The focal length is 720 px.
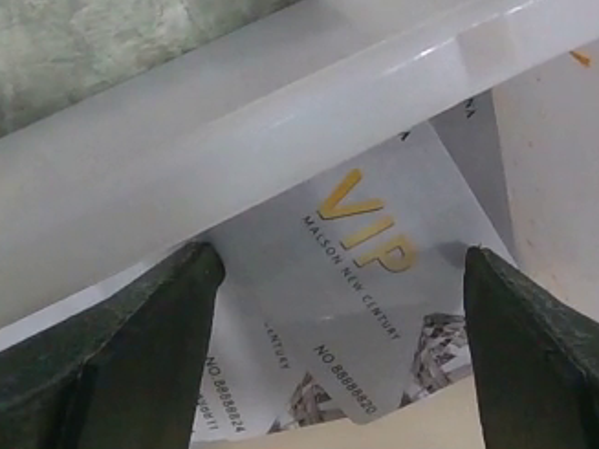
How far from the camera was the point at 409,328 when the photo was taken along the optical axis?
165 mm

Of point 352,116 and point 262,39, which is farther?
point 262,39

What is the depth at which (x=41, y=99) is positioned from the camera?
15.3cm

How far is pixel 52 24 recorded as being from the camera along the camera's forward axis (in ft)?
0.481

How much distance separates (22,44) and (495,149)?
11.1cm

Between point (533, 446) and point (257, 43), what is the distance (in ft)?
0.300

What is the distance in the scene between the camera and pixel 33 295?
0.089 metres

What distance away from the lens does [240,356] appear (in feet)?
0.544

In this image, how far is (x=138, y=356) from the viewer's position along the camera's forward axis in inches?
3.91

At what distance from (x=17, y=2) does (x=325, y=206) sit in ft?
0.243

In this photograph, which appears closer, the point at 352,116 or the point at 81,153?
the point at 352,116

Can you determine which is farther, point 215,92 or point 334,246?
point 334,246

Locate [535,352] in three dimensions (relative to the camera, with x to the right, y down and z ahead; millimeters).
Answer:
(31, 17, 93)

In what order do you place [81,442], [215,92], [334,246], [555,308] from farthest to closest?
1. [334,246]
2. [215,92]
3. [555,308]
4. [81,442]

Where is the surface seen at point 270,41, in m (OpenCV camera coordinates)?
(-0.006, -0.037, 0.142)

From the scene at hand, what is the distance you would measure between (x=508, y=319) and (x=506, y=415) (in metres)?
0.015

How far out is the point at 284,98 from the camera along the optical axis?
0.081m

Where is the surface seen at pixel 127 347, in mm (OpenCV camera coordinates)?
(-22, 16, 95)

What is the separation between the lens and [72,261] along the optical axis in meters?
0.087

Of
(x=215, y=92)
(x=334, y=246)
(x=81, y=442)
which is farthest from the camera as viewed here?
(x=334, y=246)

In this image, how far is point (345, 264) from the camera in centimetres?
15.7

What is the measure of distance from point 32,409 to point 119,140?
0.068 metres

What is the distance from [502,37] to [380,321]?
0.303 ft
